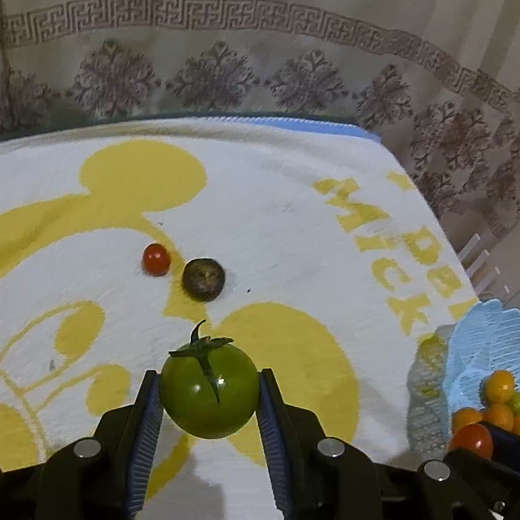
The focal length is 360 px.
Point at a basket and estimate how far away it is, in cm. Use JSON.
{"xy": [497, 346], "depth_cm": 29.8}
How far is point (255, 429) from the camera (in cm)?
26.9
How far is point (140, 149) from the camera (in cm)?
43.4
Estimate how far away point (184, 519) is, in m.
0.227
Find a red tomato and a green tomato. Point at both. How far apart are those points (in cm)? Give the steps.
Red tomato: pixel (472, 440), depth: about 12.2 cm
Green tomato: pixel (210, 396), depth: about 10.4 cm
Difference across the image: about 12.9 cm
Depth difference = 12.2 - 10.4 = 1.8 cm
Total distance = sqrt(difference across the image^2 + depth difference^2) = sqrt(12.9^2 + 1.8^2) = 13.0 cm
